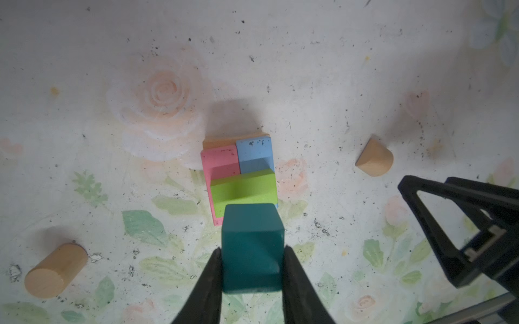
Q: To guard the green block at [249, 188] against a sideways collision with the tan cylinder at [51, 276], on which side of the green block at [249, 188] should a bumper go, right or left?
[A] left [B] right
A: A
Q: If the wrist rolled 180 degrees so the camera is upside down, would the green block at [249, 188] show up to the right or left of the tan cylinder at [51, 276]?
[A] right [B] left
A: B
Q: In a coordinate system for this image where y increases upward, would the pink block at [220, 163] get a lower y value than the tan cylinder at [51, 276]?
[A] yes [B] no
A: B
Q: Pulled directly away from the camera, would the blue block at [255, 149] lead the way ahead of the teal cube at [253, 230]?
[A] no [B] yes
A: B
